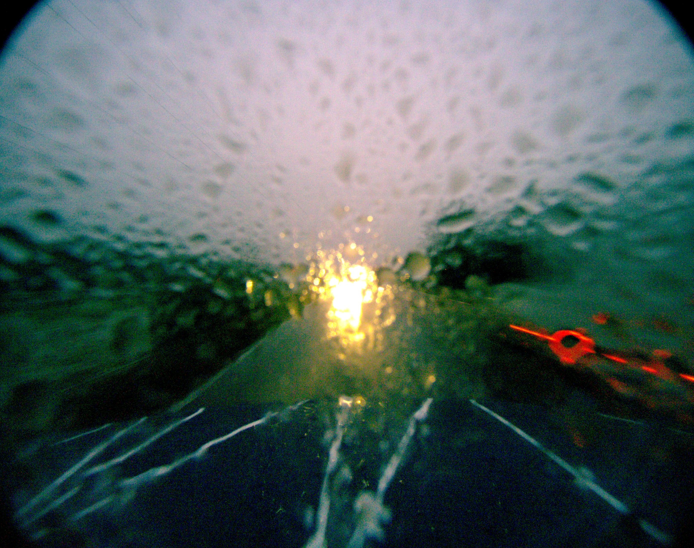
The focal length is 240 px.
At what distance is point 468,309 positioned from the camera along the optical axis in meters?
10.6

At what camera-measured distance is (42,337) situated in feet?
69.0

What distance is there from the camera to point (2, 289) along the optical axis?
68945 millimetres

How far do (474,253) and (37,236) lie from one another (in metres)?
123

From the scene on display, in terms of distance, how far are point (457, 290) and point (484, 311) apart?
14.1 meters

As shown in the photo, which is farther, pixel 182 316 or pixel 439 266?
pixel 439 266

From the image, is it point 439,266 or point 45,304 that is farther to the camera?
point 45,304

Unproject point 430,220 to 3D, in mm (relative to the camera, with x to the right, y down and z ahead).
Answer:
(11937, -8217, 35575)

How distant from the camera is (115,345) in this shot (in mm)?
18215

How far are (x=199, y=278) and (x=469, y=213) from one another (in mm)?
34558

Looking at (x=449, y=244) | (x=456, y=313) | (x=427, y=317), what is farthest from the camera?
(x=449, y=244)

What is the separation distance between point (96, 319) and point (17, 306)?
27.8 metres

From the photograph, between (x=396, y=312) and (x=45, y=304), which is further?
(x=45, y=304)

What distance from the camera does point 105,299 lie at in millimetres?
52542

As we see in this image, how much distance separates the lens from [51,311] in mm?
36198

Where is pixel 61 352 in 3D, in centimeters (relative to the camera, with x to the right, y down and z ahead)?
(-1948, 516, 1653)

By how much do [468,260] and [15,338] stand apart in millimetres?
39534

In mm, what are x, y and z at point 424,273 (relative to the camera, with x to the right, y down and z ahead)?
(11404, -444, 36388)

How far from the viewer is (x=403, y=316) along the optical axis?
30.7 ft

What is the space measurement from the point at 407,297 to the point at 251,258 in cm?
1154

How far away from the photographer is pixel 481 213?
3253 centimetres

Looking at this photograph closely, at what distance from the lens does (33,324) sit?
85.4 ft

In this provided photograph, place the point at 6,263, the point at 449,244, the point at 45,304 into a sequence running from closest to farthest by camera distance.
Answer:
the point at 449,244 < the point at 45,304 < the point at 6,263
